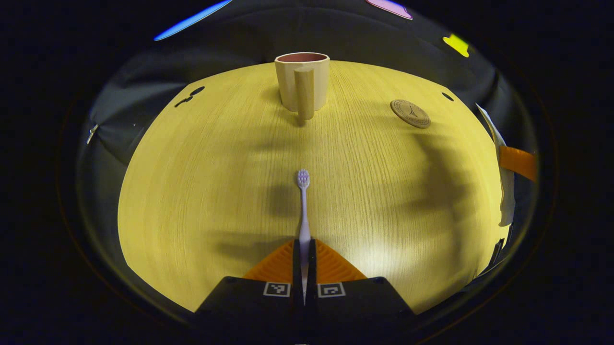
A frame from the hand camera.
Q: Nearer to camera: the cup @ [302, 81], or the desktop @ [201, 192]?
A: the cup
Q: Compute the depth of the surface at [343, 265] in camera coordinates.
A: 3.6 inches
Q: How far back from the lens is the toothbrush @ [303, 211]?
A: 6.1 inches
Q: What distance is the coaster @ [410, 113] from the camera at?
A: 8.9 inches
Q: Answer this for the image: the surface at [211, 76] closer to the camera than the surface at [279, 129]?
A: no
Q: If you measured straight from the coaster @ [410, 113] to the desktop @ [201, 192] with a ruler, what would you get?
A: 15.1 inches
